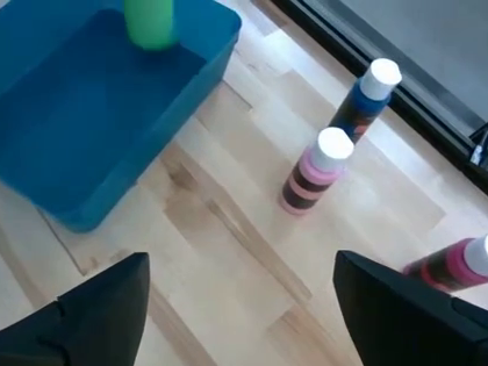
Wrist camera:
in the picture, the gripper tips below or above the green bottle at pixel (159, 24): below
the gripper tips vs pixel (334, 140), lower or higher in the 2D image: lower
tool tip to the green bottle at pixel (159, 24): 12.8 in
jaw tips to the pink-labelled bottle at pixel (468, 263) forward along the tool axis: 5.5 in
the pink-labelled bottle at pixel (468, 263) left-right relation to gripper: right
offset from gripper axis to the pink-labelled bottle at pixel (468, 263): right by 6.6 in / down by 3.0 in
